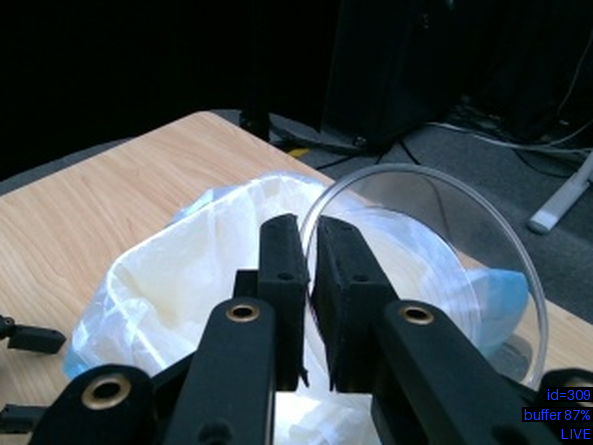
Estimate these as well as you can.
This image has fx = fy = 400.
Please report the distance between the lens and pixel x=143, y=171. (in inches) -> 21
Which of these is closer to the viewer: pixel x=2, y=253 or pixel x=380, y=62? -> pixel x=2, y=253
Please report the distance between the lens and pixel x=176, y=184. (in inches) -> 21
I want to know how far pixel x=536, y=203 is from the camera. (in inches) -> 62
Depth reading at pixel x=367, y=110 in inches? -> 63
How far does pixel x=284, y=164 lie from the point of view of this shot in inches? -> 22
